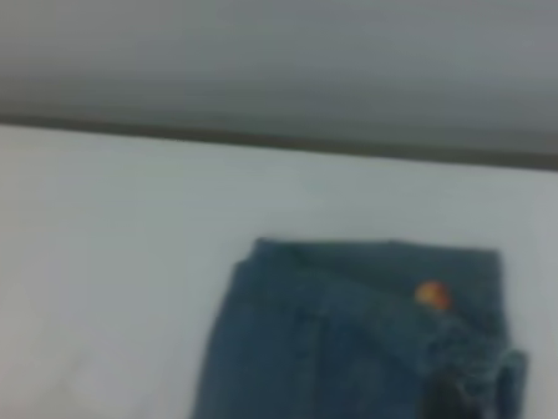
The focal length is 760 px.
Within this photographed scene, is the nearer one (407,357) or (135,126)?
(407,357)

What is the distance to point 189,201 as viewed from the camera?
75.0 centimetres

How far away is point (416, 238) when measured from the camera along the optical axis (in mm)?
670

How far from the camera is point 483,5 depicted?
0.599 meters

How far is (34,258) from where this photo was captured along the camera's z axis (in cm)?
76.7

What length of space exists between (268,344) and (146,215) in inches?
8.19

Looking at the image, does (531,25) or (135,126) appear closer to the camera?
(531,25)

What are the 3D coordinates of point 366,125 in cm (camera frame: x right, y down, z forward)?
(9.1, -8.7, 78.3)

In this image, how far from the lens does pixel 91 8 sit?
0.723 m

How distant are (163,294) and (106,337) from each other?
65 millimetres

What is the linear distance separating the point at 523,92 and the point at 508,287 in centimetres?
17.7

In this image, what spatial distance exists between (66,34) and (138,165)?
148 mm

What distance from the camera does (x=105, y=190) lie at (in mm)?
783

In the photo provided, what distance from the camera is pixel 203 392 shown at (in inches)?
24.90

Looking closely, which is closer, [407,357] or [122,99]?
[407,357]

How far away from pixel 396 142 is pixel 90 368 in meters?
0.382

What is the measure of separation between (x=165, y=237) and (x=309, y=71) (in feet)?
0.697

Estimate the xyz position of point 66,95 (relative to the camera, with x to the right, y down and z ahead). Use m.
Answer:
(-0.245, -0.132, 0.886)

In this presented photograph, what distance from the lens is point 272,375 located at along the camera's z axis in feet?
2.010

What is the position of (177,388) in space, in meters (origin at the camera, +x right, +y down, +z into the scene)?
(-0.089, 0.157, 0.665)

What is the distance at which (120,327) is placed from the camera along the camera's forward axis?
0.707 meters
